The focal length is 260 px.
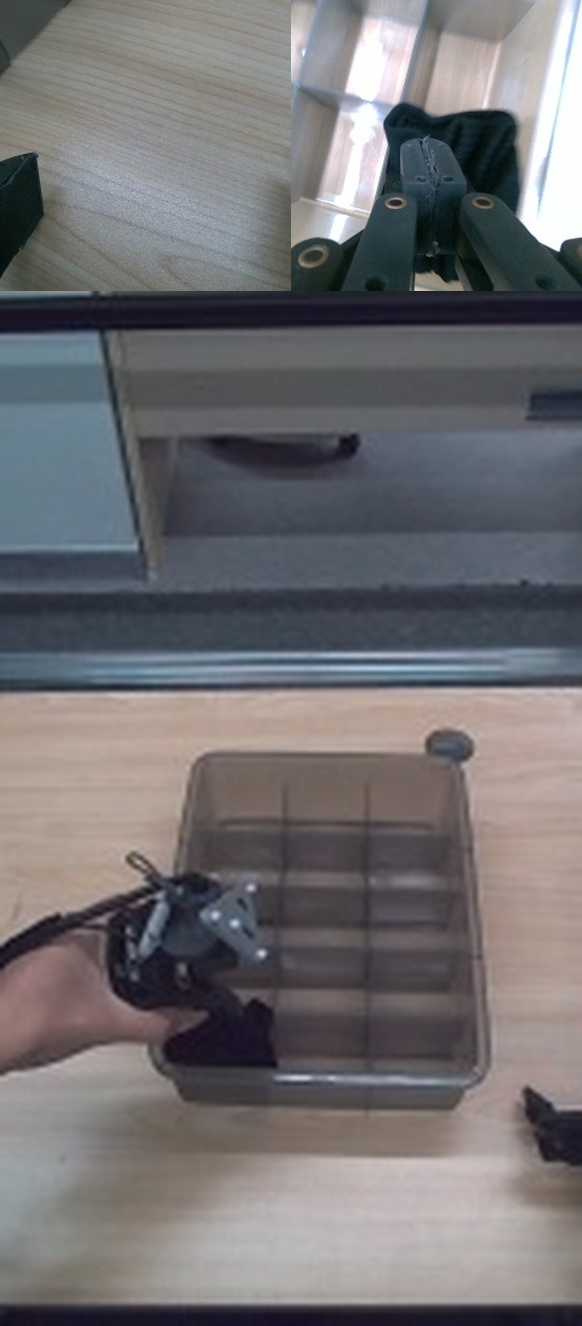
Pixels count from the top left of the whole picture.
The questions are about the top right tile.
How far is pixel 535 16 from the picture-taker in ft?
0.481

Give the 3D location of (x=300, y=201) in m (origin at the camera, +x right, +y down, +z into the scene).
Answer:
(-0.095, 0.040, 0.171)

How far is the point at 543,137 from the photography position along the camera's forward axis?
0.115 m

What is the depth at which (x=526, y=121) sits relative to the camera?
130mm

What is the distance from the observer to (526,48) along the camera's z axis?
0.148 metres

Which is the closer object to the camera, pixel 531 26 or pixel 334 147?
pixel 531 26

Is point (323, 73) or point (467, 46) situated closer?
point (323, 73)

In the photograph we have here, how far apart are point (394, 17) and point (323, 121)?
92 millimetres

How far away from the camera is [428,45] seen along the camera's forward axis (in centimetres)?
19.4

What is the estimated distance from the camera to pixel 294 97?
0.436 ft

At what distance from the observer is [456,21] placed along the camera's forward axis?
180mm

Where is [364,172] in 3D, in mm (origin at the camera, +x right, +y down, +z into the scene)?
(-52, 20, 183)

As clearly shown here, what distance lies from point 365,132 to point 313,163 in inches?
1.73

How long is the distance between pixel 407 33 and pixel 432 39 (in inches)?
0.74

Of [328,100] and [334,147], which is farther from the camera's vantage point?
[334,147]

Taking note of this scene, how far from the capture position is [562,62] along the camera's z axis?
0.117 meters

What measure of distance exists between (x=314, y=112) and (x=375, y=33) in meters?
0.076

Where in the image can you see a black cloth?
(486, 150)
